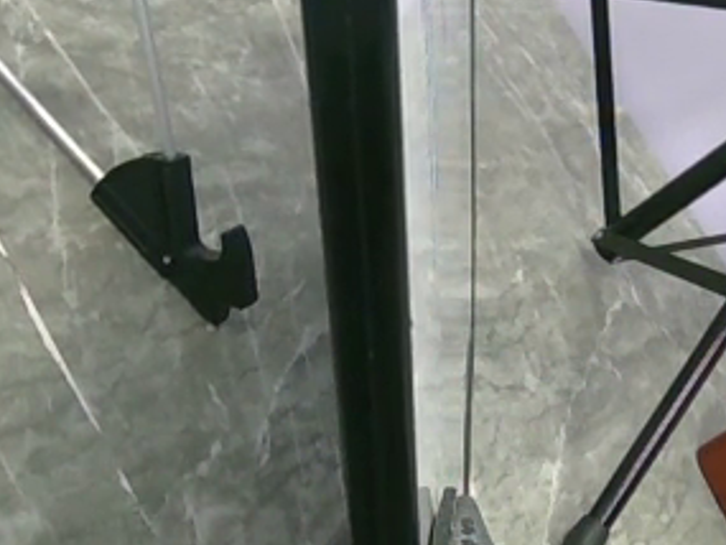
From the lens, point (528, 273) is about 59.1 centimetres away.
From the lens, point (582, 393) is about 55.1 centimetres away.
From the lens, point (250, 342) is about 41.8 centimetres away.
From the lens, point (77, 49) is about 45.8 centimetres away.
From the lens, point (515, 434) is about 49.1 centimetres away.
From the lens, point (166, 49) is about 49.8 centimetres away.
